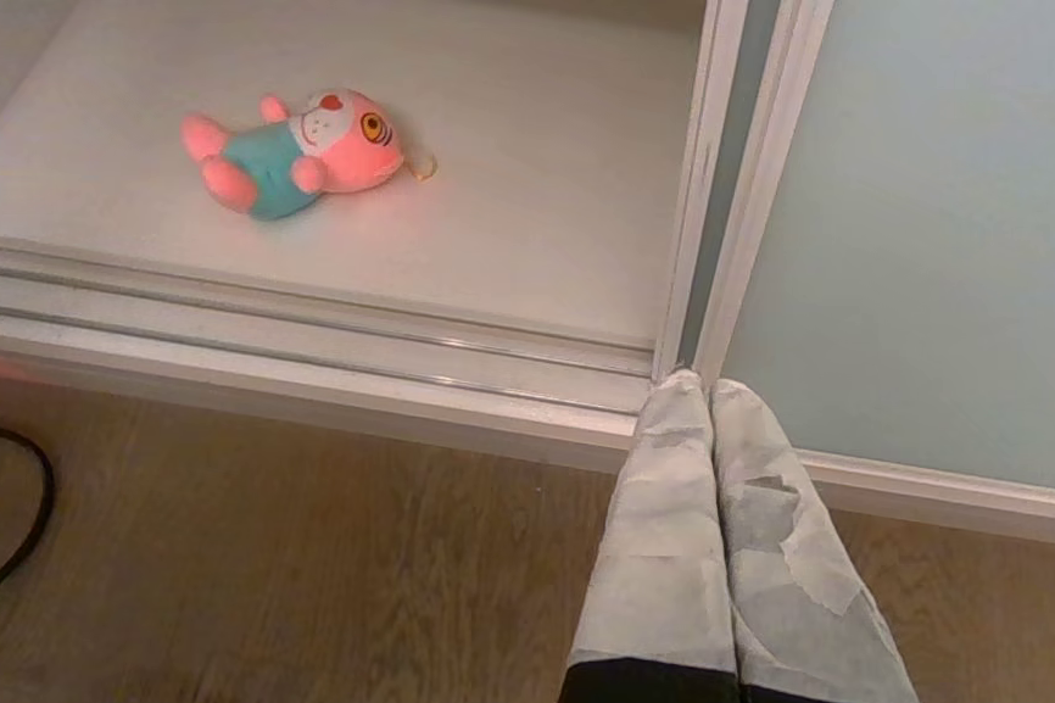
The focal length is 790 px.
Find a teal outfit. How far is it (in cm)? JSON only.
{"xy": [262, 150], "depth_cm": 70.3}
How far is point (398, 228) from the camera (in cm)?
75.6
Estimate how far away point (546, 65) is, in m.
0.858
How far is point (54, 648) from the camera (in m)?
0.649
